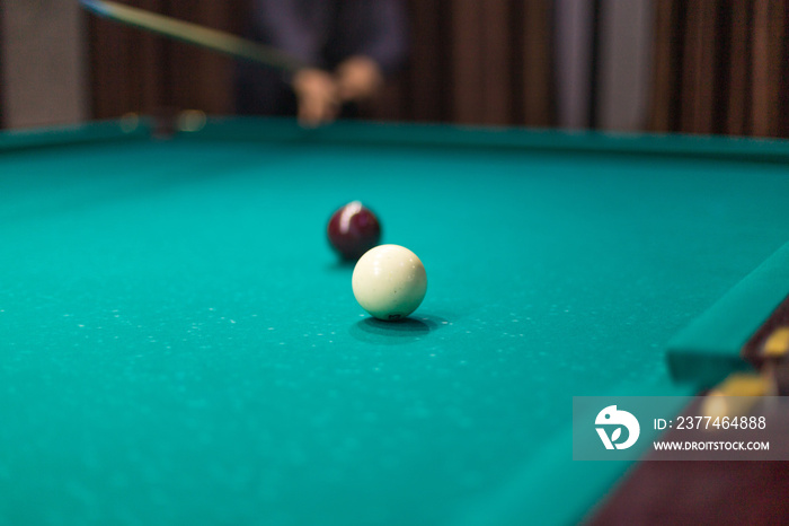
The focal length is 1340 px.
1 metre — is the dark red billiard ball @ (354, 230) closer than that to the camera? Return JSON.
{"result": false}
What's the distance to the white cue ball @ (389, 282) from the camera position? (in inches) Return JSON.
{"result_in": 50}
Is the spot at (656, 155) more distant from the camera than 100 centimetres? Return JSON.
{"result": true}
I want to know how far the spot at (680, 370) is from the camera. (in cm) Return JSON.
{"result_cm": 106}
